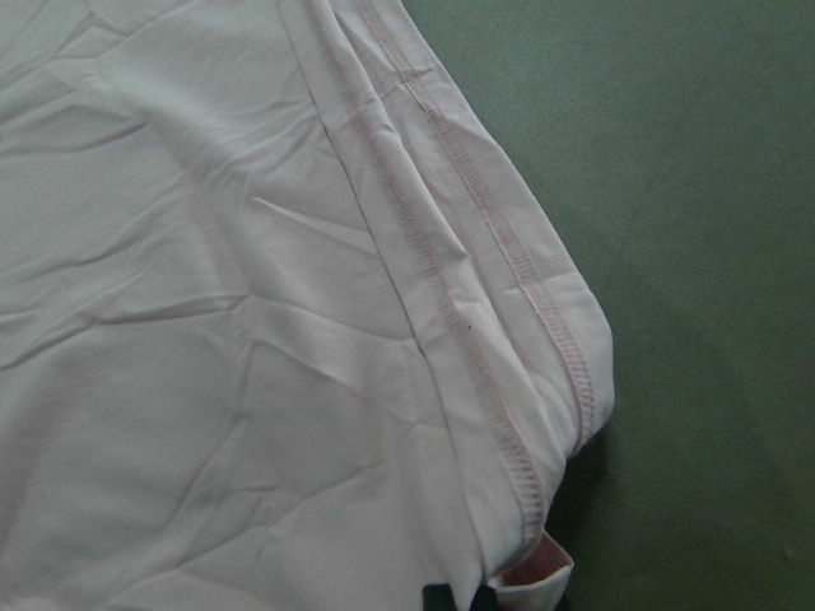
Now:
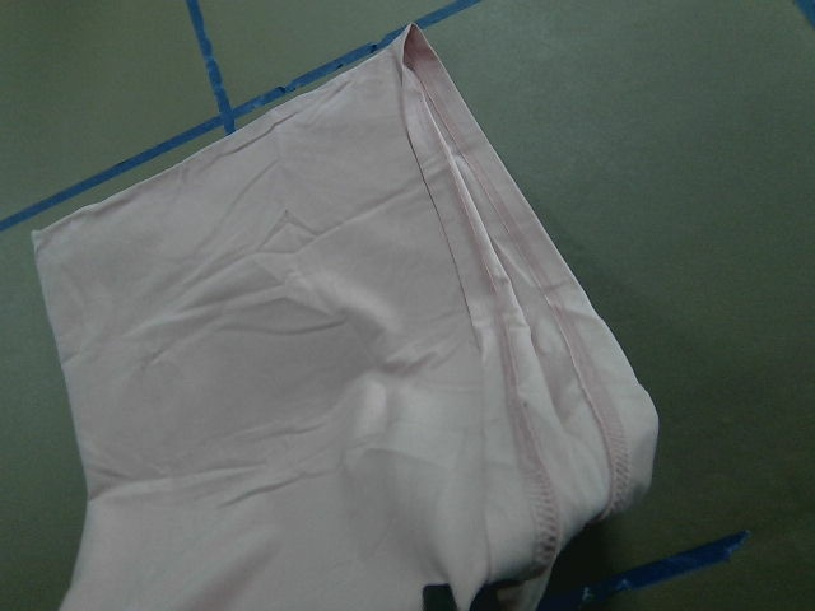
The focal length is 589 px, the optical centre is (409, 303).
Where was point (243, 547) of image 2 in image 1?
out of view
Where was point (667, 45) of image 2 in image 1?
out of view
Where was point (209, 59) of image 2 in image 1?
out of view
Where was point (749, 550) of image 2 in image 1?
out of view
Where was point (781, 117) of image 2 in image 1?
out of view
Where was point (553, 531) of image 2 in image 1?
moved
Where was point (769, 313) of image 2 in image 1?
out of view
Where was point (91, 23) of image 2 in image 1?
out of view
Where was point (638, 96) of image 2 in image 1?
out of view
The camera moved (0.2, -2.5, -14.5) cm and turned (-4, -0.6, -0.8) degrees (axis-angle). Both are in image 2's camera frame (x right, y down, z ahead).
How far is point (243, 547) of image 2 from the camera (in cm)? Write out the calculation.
Match in image 1: out of view, so can't triangulate
Depth ~ 34.3 cm
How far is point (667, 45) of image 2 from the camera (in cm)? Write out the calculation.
Match in image 1: out of view, so can't triangulate
Depth ~ 38.7 cm
